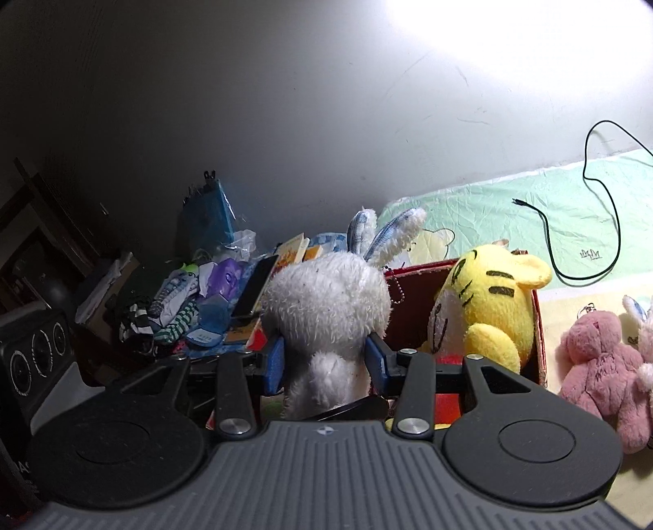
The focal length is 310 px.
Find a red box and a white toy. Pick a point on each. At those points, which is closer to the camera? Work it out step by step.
Red box: pixel (420, 282), depth ≈ 28.1 cm
White toy: pixel (327, 302), depth ≈ 12.4 cm
Compare the depths: 12.4 < 28.1
Closer to the camera: white toy
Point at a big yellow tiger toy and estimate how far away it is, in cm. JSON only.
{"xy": [481, 312], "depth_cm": 16.4}
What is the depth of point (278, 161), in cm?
73.1
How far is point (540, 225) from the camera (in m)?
0.389
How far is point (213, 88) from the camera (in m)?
0.637
